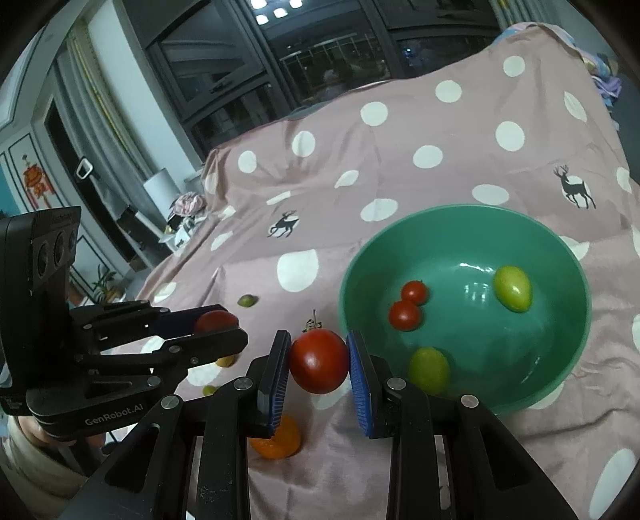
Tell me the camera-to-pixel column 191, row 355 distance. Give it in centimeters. 11.9 cm.
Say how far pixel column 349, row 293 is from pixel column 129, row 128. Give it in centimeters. 176.4 cm.
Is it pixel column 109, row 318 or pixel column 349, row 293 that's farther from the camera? Pixel column 349, row 293.
